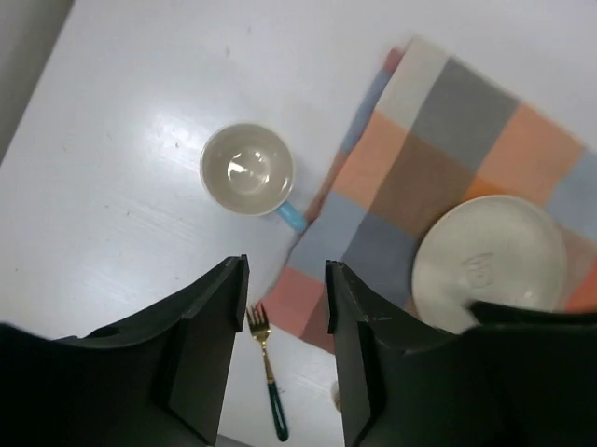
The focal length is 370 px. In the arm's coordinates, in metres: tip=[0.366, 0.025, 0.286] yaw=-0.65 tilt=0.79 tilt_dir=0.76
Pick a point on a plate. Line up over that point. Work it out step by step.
Plate: pixel (496, 250)
Going straight down, the gripper lands at: (257, 217)
Gap right in the image ~ 0.297 m
Gap up in the image ~ -0.043 m
Image right, in the arm's axes = (cos(yaw), sin(yaw)) = (cos(-0.65), sin(-0.65)) = (0.796, -0.605)
Image up, in the arm's axes = (-sin(yaw), cos(yaw)) = (0.605, 0.796)
Move = gap right * image right + gap up * image up = 0.297 * (0.796, -0.605) + (-0.043) * (0.605, 0.796) = (0.210, -0.214) m
New position = tip + move = (0.366, 0.025) + (0.210, -0.214) = (0.576, -0.189) m
Distance to move = sqrt(0.210**2 + (-0.214)**2) = 0.300 m
Lined up before moving (within 0.02 m)? 0.300 >= 0.02, so no
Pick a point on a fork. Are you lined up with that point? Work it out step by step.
Fork: pixel (257, 321)
Going straight down, the gripper lands at: (257, 217)
Gap right in the image ~ 0.000 m
Gap up in the image ~ -0.123 m
Image right, in the arm's axes = (cos(yaw), sin(yaw)) = (cos(-0.65), sin(-0.65)) = (0.796, -0.605)
Image up, in the arm's axes = (-sin(yaw), cos(yaw)) = (0.605, 0.796)
Move = gap right * image right + gap up * image up = 0.000 * (0.796, -0.605) + (-0.123) * (0.605, 0.796) = (-0.074, -0.098) m
New position = tip + move = (0.366, 0.025) + (-0.074, -0.098) = (0.292, -0.073) m
Distance to move = sqrt((-0.074)**2 + (-0.098)**2) = 0.123 m
Lined up (within 0.02 m)? 0.123 >= 0.02, so no
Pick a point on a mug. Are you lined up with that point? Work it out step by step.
Mug: pixel (247, 163)
Going straight down, the gripper lands at: (257, 217)
Gap right in the image ~ -0.011 m
Gap up in the image ~ 0.061 m
Image right, in the arm's axes = (cos(yaw), sin(yaw)) = (cos(-0.65), sin(-0.65)) = (0.796, -0.605)
Image up, in the arm's axes = (-sin(yaw), cos(yaw)) = (0.605, 0.796)
Move = gap right * image right + gap up * image up = -0.011 * (0.796, -0.605) + 0.061 * (0.605, 0.796) = (0.028, 0.055) m
New position = tip + move = (0.366, 0.025) + (0.028, 0.055) = (0.394, 0.080) m
Distance to move = sqrt(0.028**2 + 0.055**2) = 0.062 m
Lined up (within 0.02 m)? 0.062 >= 0.02, so no
